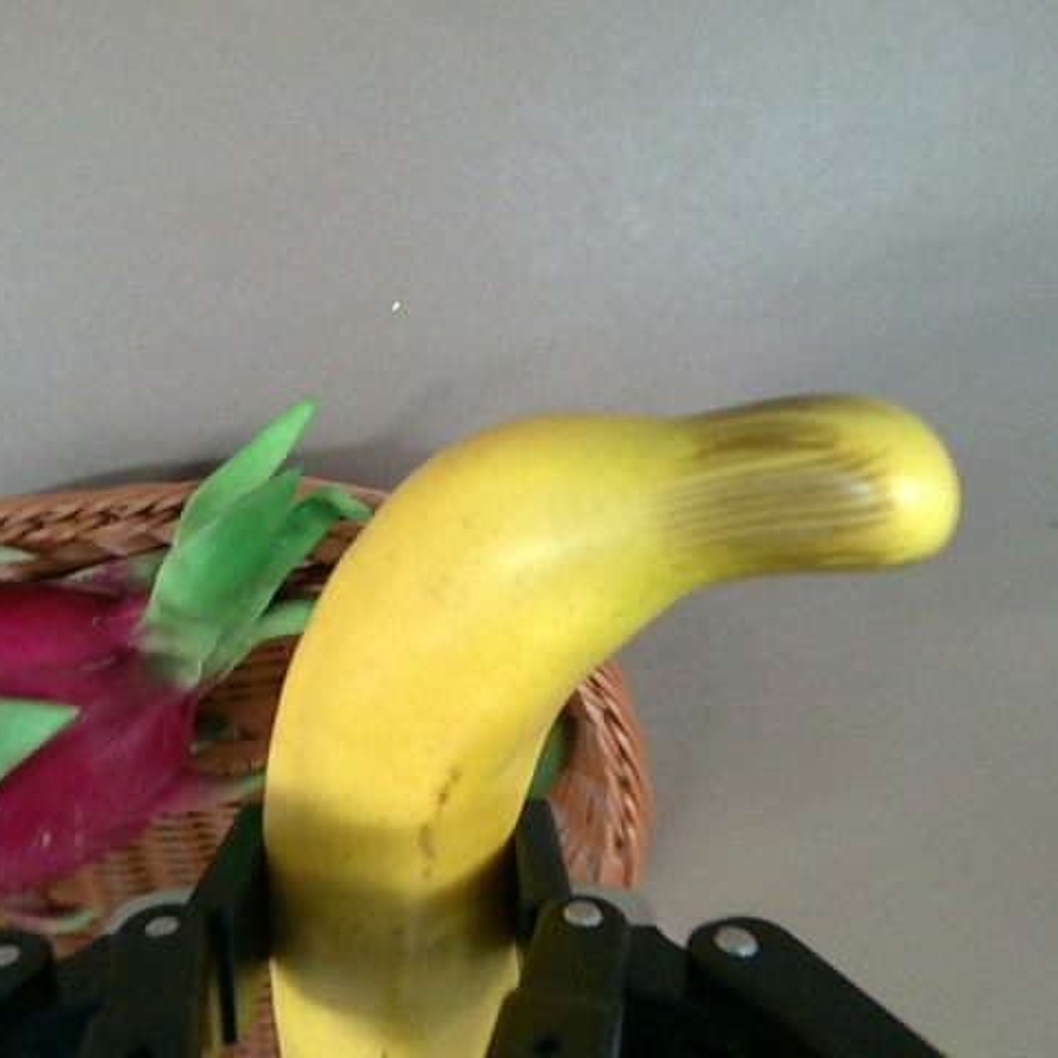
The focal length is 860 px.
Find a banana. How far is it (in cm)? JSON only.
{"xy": [536, 541], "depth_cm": 11.0}
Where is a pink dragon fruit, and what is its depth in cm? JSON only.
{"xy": [1, 737], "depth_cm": 22.5}
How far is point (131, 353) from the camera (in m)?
0.326
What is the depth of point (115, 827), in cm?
26.3
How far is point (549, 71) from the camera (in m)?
0.306
